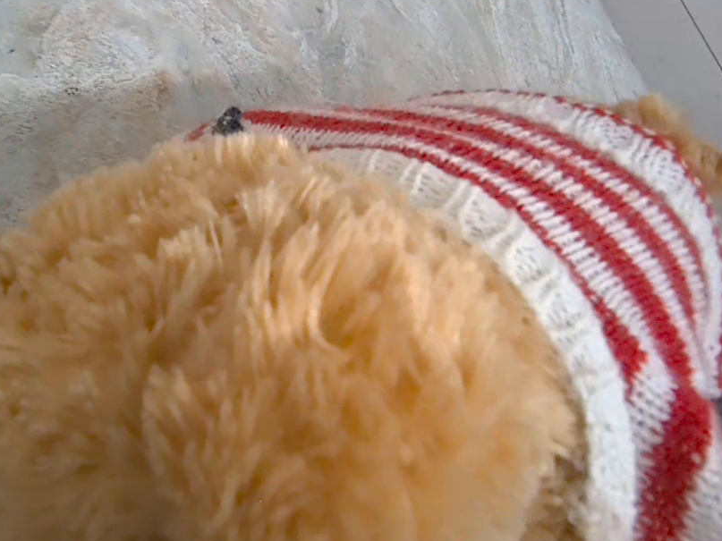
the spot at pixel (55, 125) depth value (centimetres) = 23.3
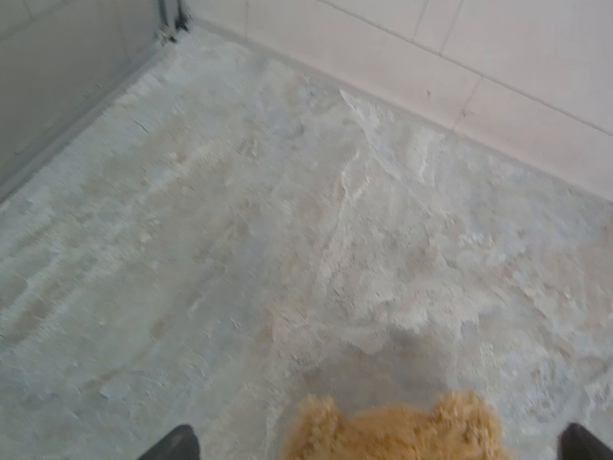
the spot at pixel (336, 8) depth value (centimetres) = 44.9
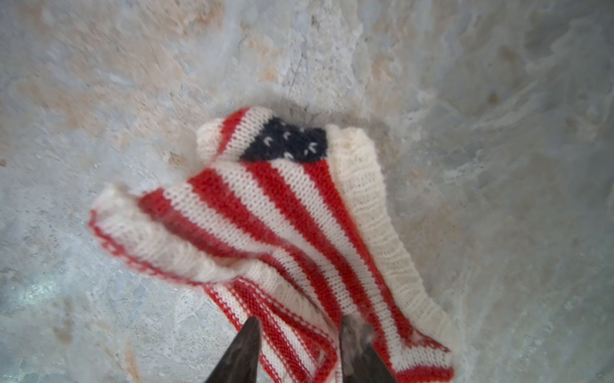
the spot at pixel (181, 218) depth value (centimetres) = 7.1
